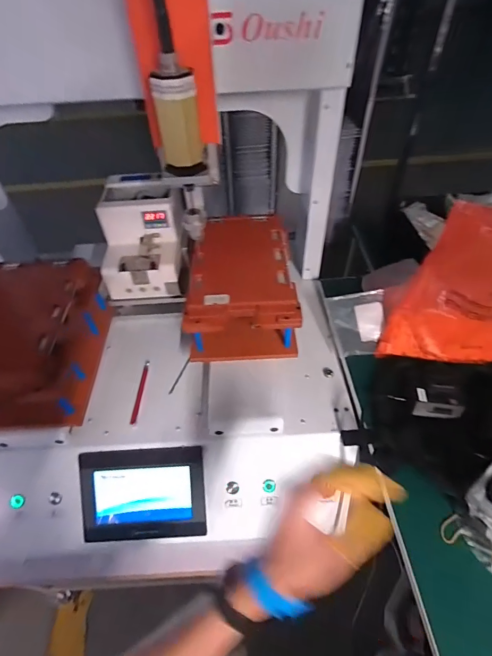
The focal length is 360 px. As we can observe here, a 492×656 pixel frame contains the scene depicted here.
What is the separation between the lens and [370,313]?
2.260 ft

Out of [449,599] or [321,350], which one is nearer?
[449,599]

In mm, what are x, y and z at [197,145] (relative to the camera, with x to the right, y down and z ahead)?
(-63, -239, 478)

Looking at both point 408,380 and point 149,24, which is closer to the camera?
point 149,24

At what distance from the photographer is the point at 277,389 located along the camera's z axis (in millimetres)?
646

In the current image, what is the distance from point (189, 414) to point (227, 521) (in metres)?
0.18

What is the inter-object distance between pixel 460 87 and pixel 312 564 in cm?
227.1

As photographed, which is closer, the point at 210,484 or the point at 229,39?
the point at 229,39

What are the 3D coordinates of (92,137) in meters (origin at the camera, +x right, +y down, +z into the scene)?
(-0.329, -0.409, 0.782)

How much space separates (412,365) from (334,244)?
1086mm

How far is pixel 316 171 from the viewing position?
0.65m

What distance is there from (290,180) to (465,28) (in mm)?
1774

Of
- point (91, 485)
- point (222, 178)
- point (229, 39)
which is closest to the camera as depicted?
point (229, 39)

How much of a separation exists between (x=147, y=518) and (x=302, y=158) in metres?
0.69

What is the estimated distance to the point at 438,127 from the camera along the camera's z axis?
75.55 inches

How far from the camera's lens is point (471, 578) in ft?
1.44

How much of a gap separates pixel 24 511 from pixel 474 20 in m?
2.47

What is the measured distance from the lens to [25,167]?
71.7 cm

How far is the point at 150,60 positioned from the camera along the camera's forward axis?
0.43m

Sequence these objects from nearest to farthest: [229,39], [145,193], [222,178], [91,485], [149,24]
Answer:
[149,24]
[229,39]
[91,485]
[145,193]
[222,178]

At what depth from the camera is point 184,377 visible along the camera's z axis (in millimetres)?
677

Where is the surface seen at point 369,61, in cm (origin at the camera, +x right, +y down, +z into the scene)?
(39.0, -84.3, 115.4)

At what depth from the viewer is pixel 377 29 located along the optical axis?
1.04 metres
